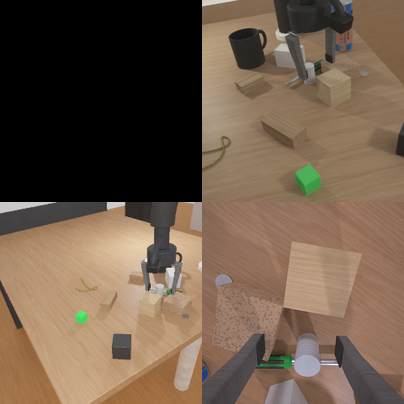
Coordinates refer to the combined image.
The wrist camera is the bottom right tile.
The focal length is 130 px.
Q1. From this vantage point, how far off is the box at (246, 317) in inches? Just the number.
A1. 5.4

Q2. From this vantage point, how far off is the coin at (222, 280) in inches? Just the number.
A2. 6.2

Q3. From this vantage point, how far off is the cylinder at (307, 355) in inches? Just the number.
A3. 5.2

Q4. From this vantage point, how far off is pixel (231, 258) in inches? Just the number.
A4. 5.9

